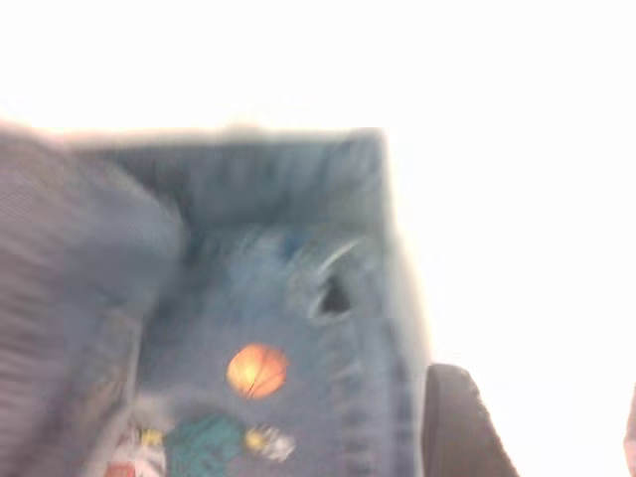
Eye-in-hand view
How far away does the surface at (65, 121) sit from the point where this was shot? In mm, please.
Approximately 370 millimeters
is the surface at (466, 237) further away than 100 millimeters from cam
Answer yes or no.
Yes
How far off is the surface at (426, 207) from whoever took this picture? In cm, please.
Approximately 28.2 centimeters
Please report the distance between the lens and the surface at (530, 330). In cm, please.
Approximately 26.4 centimeters
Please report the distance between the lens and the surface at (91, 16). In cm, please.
Approximately 35.7 centimeters
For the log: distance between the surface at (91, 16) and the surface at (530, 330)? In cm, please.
Approximately 29.6 centimeters
